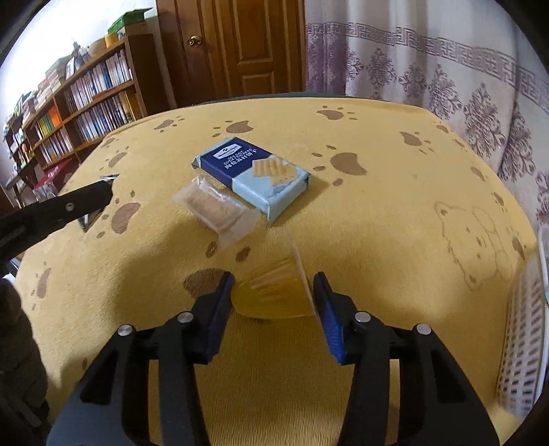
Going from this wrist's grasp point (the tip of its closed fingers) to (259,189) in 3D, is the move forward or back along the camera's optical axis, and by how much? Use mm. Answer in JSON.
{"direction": "forward", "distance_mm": 39}

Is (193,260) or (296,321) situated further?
(193,260)

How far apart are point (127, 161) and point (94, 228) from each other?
13.5cm

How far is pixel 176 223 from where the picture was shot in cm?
17.4

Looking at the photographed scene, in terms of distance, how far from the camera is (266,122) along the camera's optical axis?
11.19 inches

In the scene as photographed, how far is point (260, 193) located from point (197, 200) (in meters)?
0.05

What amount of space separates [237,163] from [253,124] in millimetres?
127

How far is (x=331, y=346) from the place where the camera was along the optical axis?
0.07m

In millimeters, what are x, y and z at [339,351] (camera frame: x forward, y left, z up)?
(66, -25, -47)

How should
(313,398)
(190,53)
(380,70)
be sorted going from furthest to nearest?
(190,53)
(380,70)
(313,398)

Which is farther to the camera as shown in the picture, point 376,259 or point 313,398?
point 376,259

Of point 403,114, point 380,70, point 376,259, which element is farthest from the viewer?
point 380,70

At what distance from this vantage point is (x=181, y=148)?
261 mm

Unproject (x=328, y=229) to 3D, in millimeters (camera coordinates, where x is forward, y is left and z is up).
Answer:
(159, -43, -3)

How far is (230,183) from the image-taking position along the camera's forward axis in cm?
18.4

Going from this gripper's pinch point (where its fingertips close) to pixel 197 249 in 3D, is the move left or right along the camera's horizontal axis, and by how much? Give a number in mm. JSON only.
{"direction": "left", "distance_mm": 59}

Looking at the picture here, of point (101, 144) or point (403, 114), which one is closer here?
point (403, 114)

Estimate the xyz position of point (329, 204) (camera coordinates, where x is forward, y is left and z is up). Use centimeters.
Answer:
(17.5, -4.9, 1.7)

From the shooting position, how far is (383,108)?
1.030ft

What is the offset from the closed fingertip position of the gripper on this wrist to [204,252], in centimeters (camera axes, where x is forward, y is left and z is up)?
(2.4, 5.3, 1.5)

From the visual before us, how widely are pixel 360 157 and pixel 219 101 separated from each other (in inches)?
13.09

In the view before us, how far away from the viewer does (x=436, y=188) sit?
180 millimetres

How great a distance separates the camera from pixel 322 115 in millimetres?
293

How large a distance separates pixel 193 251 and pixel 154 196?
0.10 m

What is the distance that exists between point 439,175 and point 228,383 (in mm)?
293

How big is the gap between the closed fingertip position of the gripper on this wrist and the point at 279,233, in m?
0.04

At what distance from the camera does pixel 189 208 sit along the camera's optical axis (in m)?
0.17
